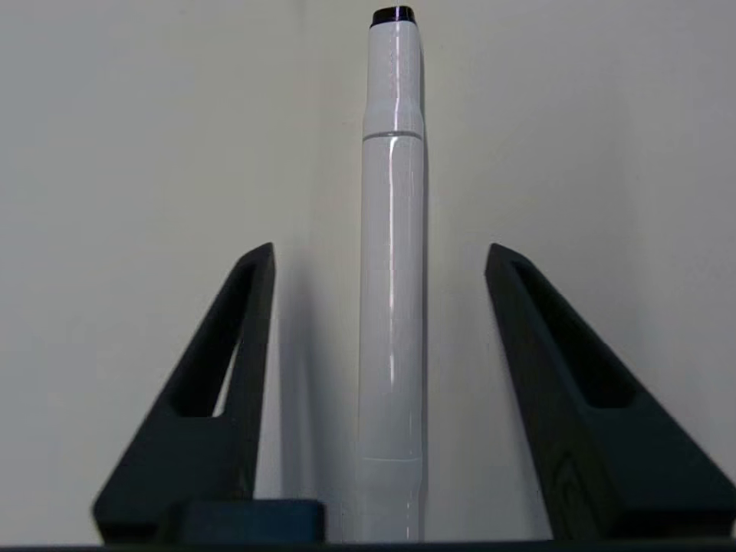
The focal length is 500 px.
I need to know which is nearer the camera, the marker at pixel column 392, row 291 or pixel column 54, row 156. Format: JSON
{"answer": "marker at pixel column 392, row 291"}
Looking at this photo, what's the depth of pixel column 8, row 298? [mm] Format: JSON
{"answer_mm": 167}
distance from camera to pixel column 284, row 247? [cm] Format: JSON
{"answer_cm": 14.9}
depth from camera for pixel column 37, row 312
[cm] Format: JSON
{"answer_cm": 16.4}
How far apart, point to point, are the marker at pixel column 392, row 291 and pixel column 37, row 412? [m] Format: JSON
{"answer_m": 0.127}
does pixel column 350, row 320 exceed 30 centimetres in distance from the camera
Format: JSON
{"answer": false}
